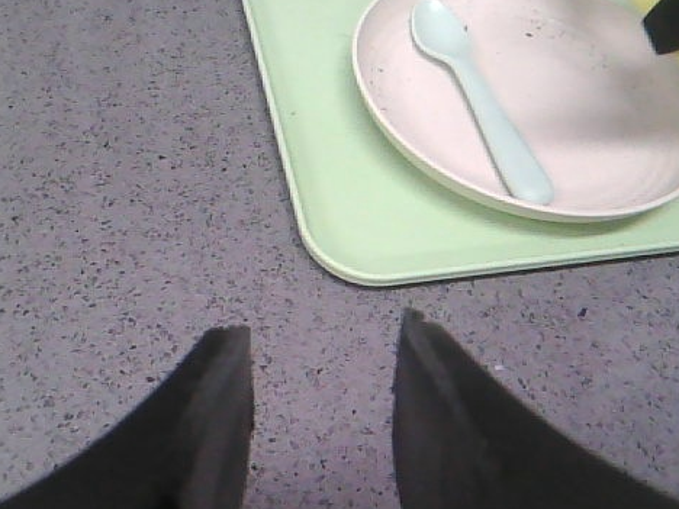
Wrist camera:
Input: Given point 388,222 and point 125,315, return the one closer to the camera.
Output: point 125,315
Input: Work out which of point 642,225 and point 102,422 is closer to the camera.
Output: point 102,422
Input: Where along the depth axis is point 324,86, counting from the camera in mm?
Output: 395 mm
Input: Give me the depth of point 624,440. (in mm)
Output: 301 mm
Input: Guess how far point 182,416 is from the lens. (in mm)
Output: 85 mm
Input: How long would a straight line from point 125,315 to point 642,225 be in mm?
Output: 257 mm
